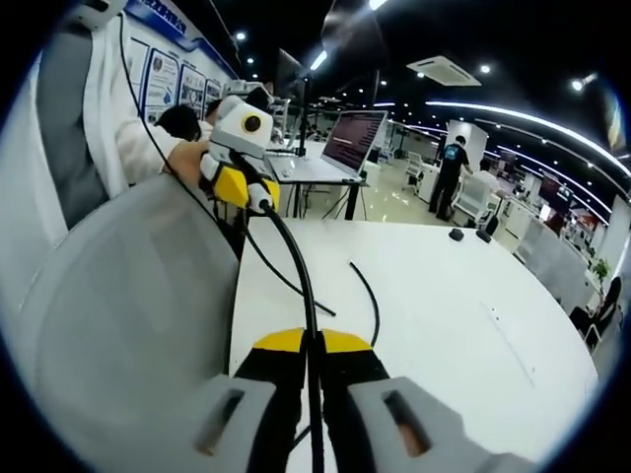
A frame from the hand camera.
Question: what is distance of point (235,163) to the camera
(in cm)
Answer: I'd say 20.4 cm.

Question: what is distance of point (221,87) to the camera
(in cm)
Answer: I'd say 269.3 cm.

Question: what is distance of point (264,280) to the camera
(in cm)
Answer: I'd say 41.0 cm.

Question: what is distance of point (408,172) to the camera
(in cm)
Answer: I'd say 408.8 cm.

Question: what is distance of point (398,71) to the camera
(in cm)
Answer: I'd say 295.9 cm.

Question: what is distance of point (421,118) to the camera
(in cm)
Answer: I'd say 455.5 cm.

